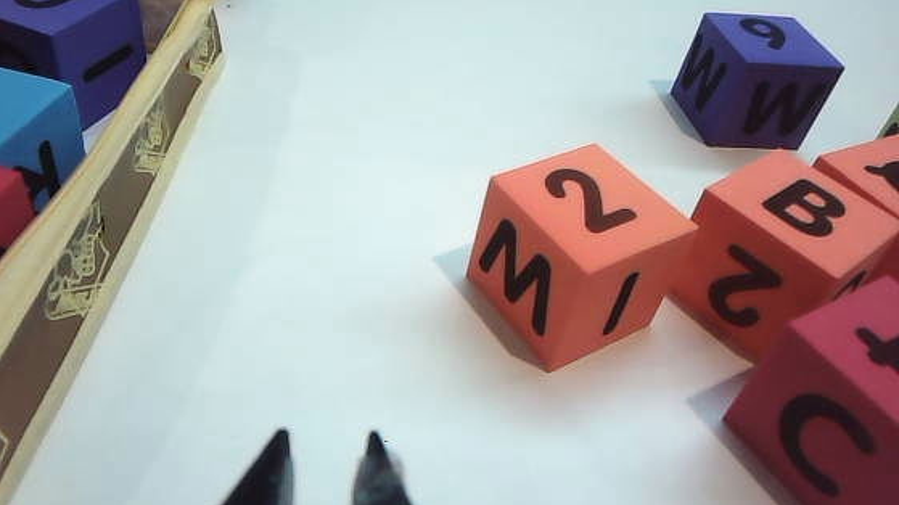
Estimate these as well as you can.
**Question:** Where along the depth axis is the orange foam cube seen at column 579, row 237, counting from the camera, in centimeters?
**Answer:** 23.3

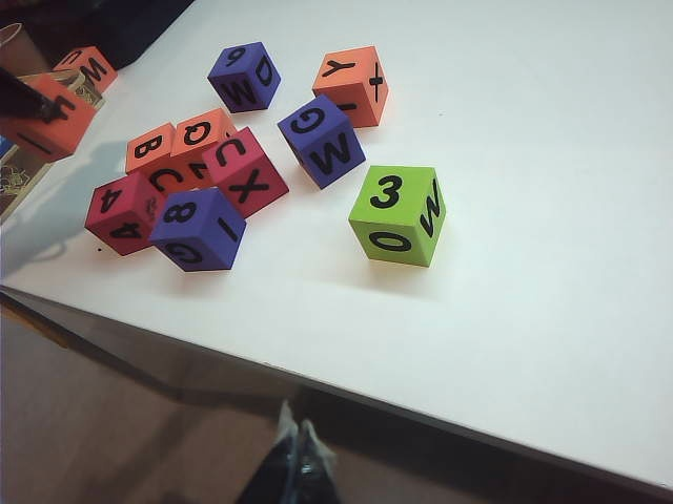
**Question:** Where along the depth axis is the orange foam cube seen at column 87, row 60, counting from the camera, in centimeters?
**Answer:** 68.1

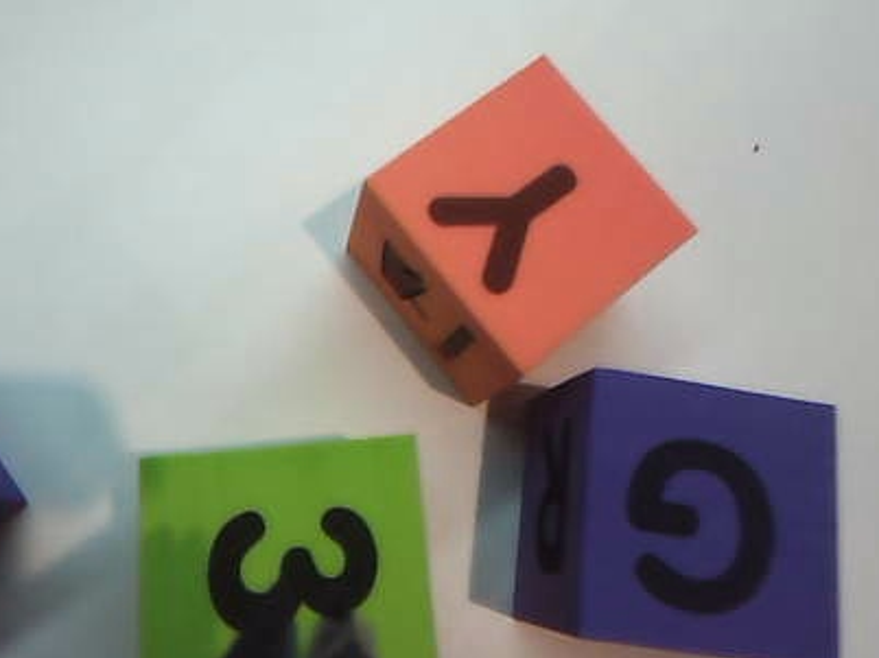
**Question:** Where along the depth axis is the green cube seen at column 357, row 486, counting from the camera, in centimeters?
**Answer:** 18.2

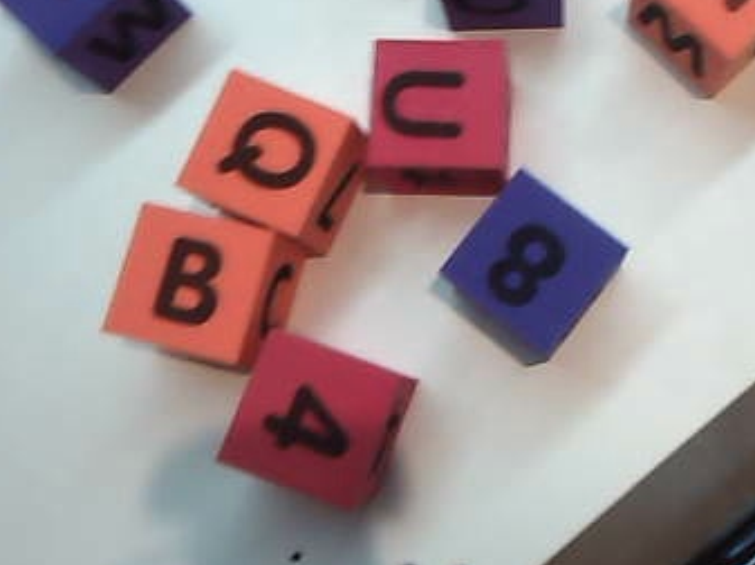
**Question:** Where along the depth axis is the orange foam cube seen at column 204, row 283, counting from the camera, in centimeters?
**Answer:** 36.9

